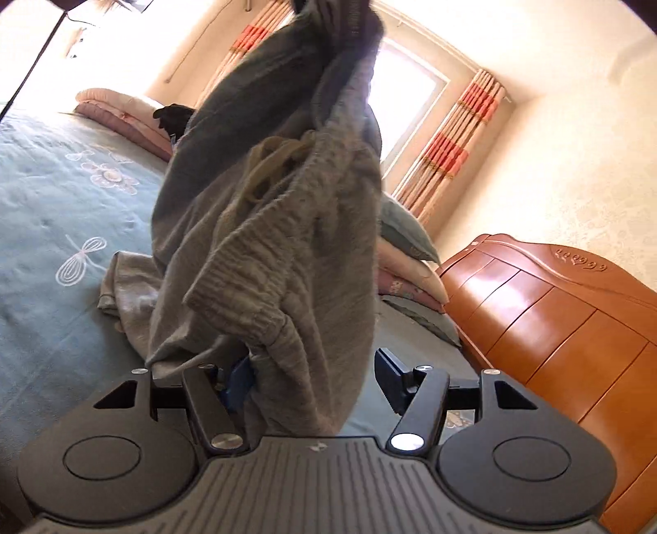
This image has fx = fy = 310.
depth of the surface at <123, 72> It's roughly 1.44 m from the lens.
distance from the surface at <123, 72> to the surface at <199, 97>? It's about 0.88 m.
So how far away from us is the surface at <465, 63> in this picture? About 2.10 m.
